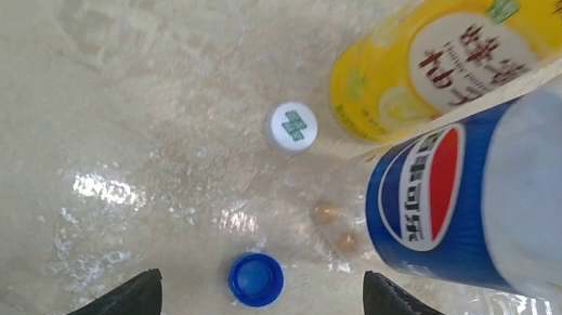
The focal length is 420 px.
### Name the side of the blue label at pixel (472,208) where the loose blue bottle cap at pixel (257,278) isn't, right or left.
Right

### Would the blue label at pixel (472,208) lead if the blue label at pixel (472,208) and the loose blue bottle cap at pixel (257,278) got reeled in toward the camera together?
Yes

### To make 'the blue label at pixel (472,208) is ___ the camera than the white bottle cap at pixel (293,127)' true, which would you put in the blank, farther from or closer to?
Closer to

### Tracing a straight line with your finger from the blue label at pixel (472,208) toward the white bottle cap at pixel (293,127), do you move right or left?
Left

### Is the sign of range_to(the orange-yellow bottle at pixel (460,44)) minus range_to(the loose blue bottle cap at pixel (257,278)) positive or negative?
Negative

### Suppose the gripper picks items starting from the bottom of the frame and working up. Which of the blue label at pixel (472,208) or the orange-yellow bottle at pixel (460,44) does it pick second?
The orange-yellow bottle

